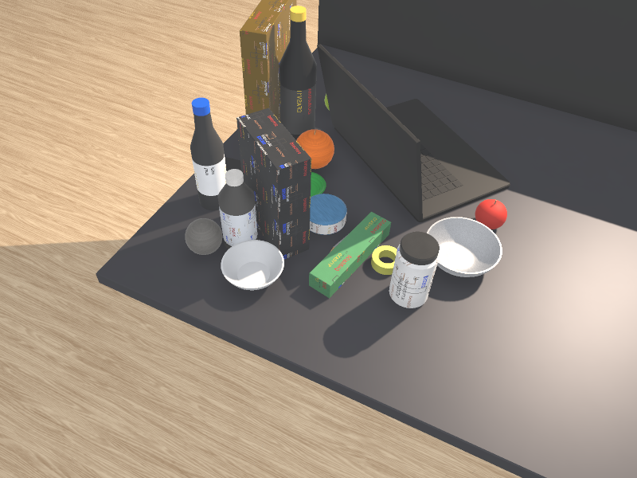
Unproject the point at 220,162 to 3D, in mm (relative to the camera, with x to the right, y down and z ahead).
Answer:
(-181, -142, 1049)

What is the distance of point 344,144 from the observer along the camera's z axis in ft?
4.190

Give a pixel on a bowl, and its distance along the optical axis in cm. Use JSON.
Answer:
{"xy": [466, 246], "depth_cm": 107.5}

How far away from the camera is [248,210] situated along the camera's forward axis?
98.4 centimetres

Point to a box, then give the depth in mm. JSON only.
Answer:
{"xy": [349, 254], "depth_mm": 1011}

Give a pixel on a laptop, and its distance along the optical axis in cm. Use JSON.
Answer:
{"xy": [400, 150], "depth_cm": 101.8}

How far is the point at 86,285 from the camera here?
195.0 cm

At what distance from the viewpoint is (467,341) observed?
3.082ft

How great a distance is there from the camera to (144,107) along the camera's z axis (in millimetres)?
2651

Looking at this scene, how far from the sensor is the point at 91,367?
1742 mm

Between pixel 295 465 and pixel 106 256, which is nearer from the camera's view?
pixel 295 465

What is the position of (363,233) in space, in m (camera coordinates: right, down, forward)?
(0.083, -0.011, 1.047)

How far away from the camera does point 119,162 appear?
2.385 m

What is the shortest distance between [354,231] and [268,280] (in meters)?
0.183

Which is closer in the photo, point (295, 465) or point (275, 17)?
point (275, 17)

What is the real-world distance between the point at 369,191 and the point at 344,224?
0.386 feet

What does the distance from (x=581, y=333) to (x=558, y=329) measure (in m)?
0.038

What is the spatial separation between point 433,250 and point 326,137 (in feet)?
1.302

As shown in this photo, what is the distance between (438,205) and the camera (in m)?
1.136

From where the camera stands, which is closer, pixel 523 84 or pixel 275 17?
pixel 275 17
